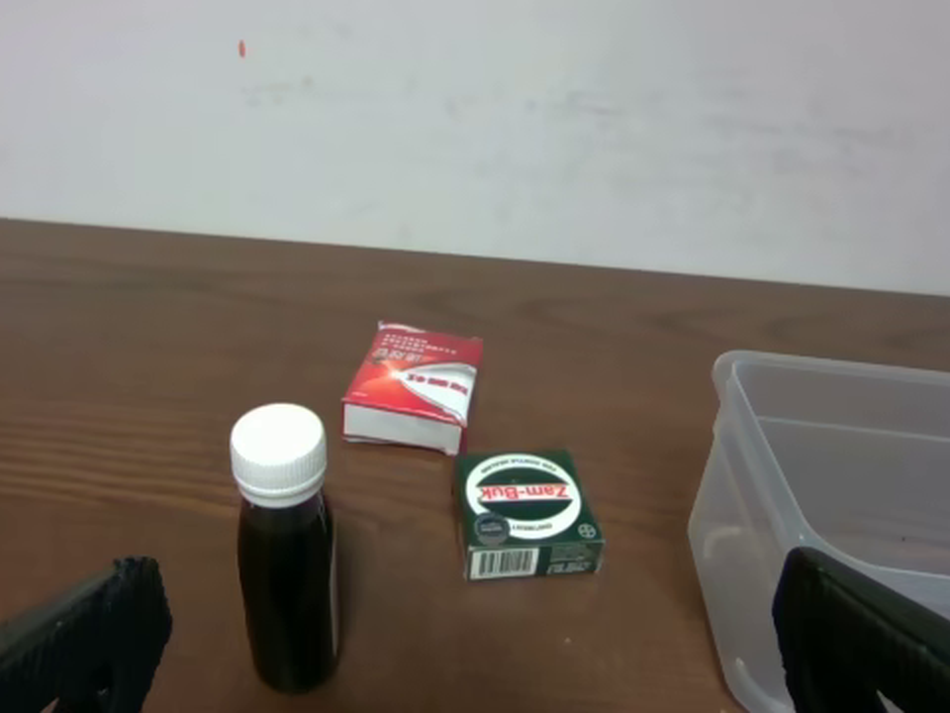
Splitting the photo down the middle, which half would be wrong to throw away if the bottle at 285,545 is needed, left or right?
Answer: left
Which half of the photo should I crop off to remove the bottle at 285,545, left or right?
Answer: left
